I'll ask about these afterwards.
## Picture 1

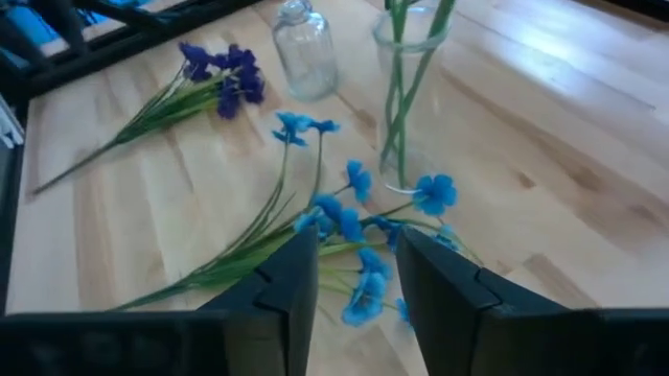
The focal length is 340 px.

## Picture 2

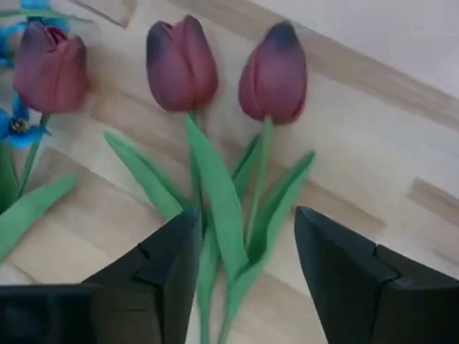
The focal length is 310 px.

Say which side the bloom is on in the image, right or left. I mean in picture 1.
Right.

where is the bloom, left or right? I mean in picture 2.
Left.

